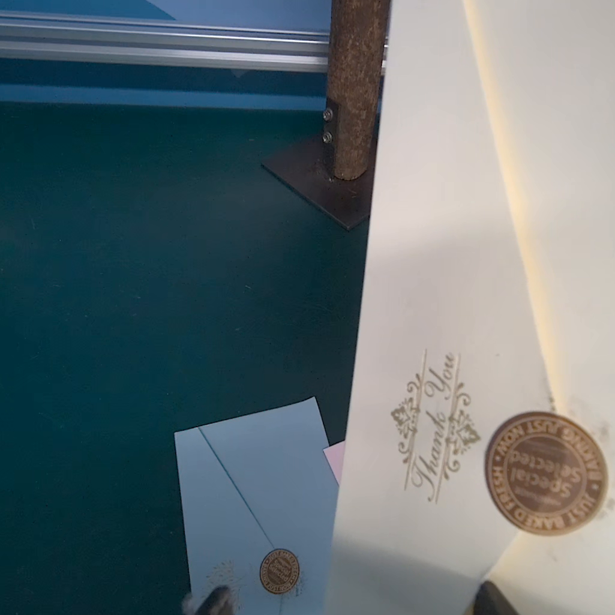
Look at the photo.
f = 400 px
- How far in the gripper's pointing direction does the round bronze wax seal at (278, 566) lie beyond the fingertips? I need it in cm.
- Roughly 12 cm.
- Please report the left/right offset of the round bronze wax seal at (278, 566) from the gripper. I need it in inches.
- It comes to 2 in left.
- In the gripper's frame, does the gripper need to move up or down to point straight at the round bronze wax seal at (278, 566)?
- Move the gripper down.
